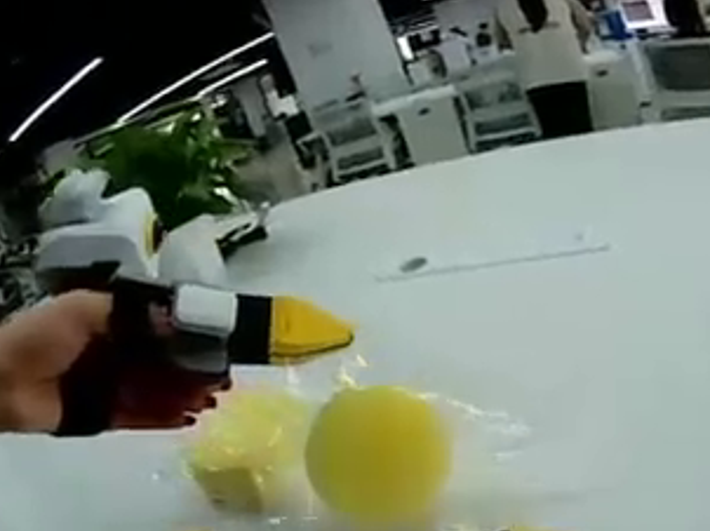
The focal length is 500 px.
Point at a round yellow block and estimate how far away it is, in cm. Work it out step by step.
Pixel: (379, 452)
Edges: (306, 458), (450, 458)
Apparent size = 450 - 306 = 144 px
True size ≈ 8.0 cm
Distance = focal length × true size / apparent size = 500 × 8.0 / 144 = 27.8 cm
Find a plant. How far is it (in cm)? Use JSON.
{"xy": [175, 153], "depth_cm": 77.2}
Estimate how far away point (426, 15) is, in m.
5.51
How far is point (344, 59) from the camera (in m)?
5.22
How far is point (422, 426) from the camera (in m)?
0.26
